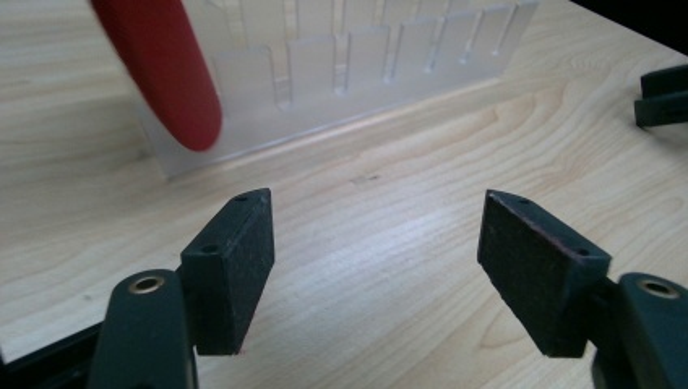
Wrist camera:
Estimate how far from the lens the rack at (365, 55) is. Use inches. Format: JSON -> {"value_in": 8.4}
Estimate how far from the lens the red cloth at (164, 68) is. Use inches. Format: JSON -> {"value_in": 4.5}
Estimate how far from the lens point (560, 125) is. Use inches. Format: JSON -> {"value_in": 11.1}
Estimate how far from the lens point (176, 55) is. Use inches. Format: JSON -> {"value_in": 4.6}
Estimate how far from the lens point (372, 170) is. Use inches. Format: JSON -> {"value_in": 8.7}
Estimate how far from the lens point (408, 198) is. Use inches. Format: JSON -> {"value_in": 8.3}
